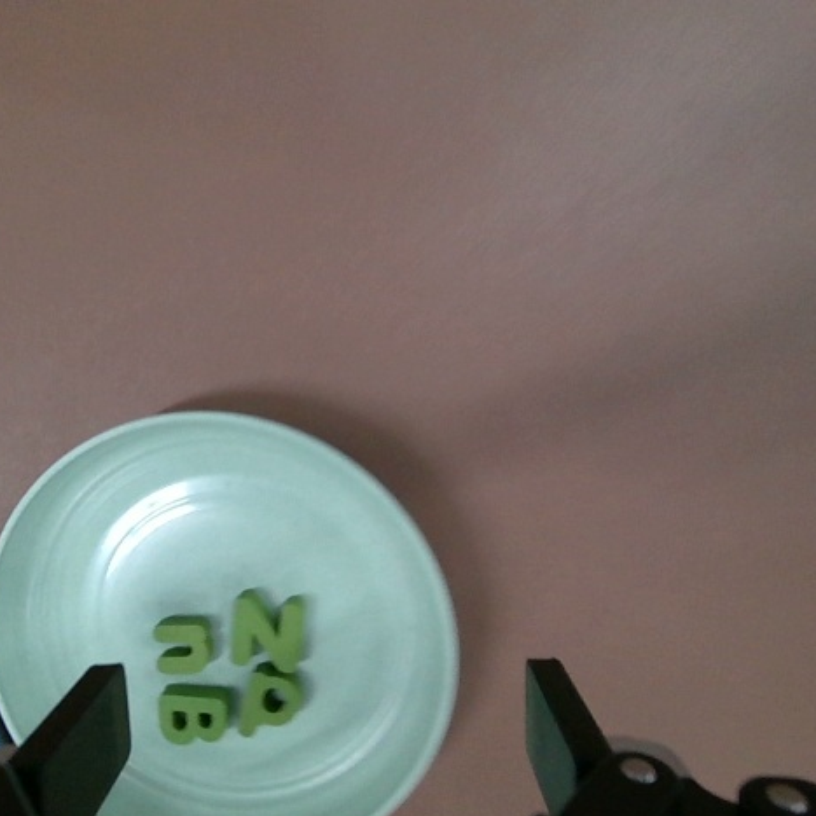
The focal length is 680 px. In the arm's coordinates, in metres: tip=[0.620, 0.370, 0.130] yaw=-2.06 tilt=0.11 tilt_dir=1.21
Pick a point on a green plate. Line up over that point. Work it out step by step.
Green plate: at (352, 525)
Where the gripper would land: (374, 532)
Offset right in the picture: about -0.009 m
Offset up in the picture: about 0.002 m
Picture right, in the arm's axes = (cos(yaw), sin(yaw)) = (cos(-2.06), sin(-2.06)) = (-0.470, -0.883)
Picture up, in the arm's axes = (-sin(yaw), cos(yaw)) = (0.883, -0.470)
Move = offset right * picture right + offset up * picture up = -0.009 * (-0.470, -0.883) + 0.002 * (0.883, -0.470) = (0.006, 0.007) m
New position = tip + move = (0.620, 0.370) + (0.006, 0.007) = (0.626, 0.377) m
Distance to move = sqrt(0.006^2 + 0.007^2) = 0.009 m
Lined up already (within 0.02 m)? 0.009 < 0.02, so yes
